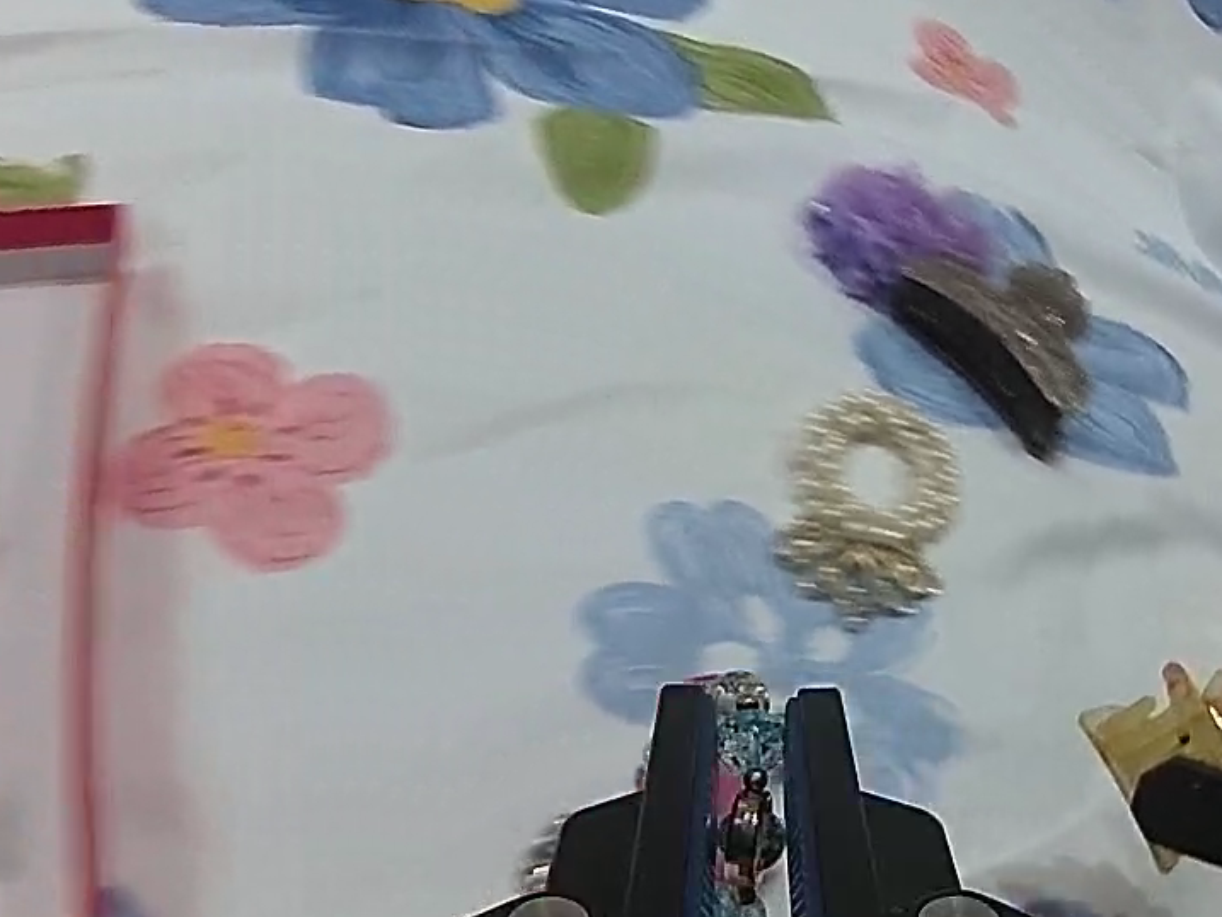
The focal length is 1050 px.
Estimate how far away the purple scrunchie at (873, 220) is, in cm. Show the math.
Actual span ~ 6.7 cm
Opposite edges: (813, 254), (962, 206)
Span in pixels = sqrt((962 - 813)**2 + (254 - 206)**2) = 157 px
Depth = focal length * actual span / span in pixels = 1050 * 6.7 / 157 = 44.8 cm
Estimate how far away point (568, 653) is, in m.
0.270
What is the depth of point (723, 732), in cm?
11.1
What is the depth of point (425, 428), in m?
0.300
